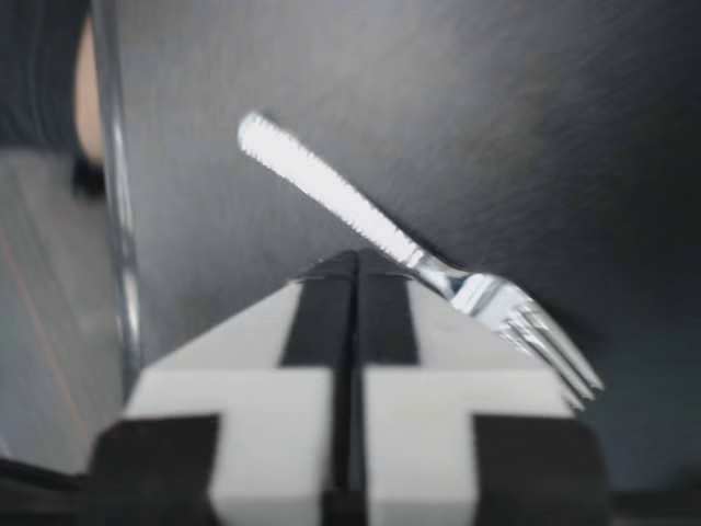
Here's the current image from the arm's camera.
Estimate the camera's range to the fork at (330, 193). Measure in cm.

about 30.3 centimetres

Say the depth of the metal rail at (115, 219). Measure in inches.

about 14.4 inches

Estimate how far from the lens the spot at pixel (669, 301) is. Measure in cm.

about 25.0 centimetres

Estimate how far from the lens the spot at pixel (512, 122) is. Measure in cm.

about 26.4 centimetres

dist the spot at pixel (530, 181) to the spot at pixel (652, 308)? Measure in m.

about 0.064 metres

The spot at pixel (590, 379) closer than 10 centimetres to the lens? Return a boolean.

false

